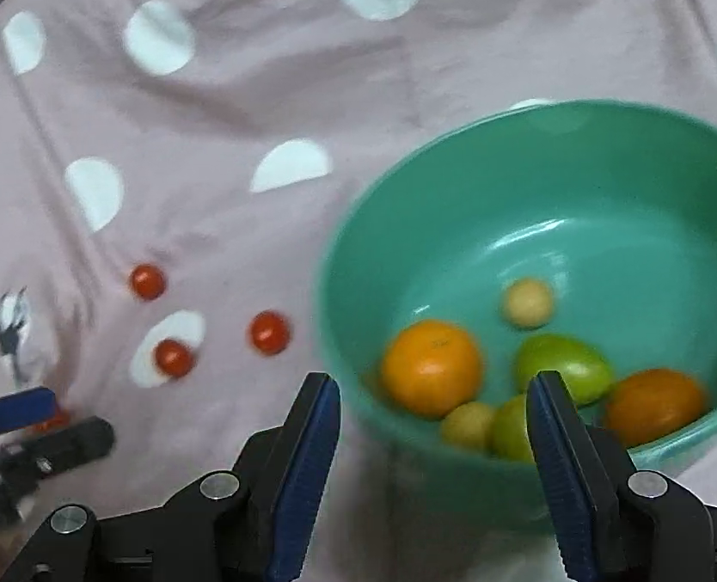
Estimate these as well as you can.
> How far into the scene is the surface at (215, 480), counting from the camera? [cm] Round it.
It's about 8 centimetres away.
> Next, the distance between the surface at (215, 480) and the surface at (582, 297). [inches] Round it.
Straight line: 9 inches.
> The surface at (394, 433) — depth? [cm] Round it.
That's 16 centimetres.
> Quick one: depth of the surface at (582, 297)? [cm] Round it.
I'd estimate 26 centimetres.
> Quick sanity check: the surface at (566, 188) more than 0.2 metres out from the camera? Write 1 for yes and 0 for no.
1
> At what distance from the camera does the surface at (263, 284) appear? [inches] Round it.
15 inches, roughly.
